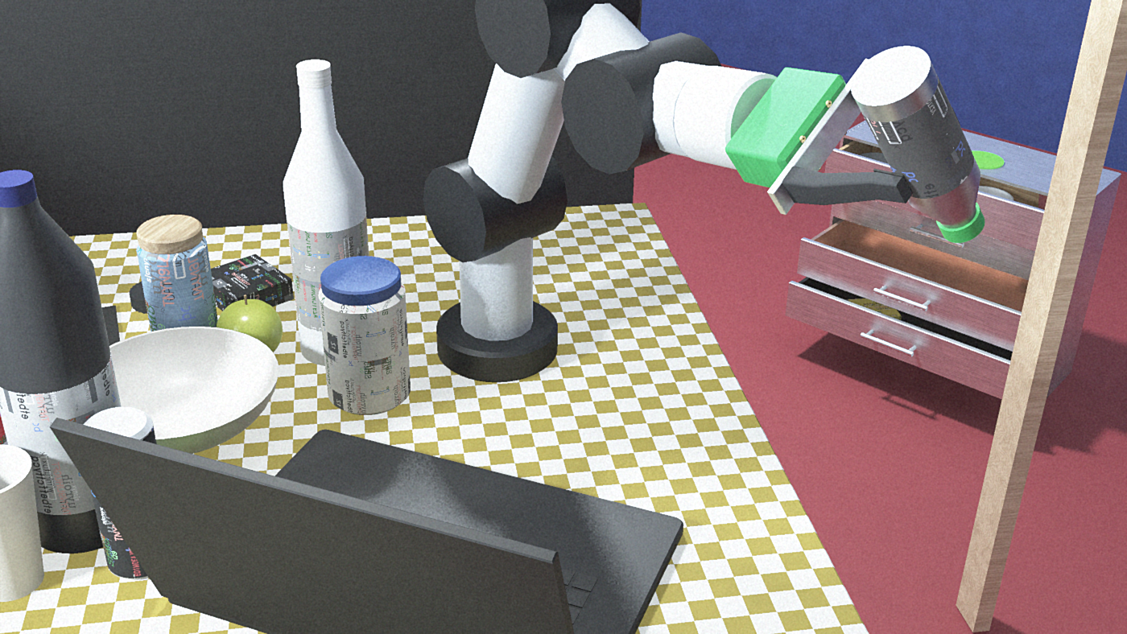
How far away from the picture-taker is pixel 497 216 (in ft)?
3.832

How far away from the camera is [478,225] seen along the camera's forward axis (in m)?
1.168

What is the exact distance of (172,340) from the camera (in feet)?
4.071

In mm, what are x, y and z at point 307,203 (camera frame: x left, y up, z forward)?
(239, 106, 1190)

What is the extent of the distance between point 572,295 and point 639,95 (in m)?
0.456

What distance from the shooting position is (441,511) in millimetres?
1065

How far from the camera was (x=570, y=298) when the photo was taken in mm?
1406

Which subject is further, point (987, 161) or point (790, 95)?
point (987, 161)

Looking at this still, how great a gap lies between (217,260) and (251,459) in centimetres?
40.1

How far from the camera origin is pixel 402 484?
3.595ft

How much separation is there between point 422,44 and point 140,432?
784 millimetres

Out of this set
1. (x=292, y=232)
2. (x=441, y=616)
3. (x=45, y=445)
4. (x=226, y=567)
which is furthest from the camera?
(x=292, y=232)

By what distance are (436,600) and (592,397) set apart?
1.502 ft

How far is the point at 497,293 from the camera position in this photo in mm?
1233

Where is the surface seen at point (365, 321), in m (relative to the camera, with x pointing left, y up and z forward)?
(0.178, -0.004, 1.148)

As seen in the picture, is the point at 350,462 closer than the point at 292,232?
Yes

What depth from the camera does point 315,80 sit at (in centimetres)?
115.3
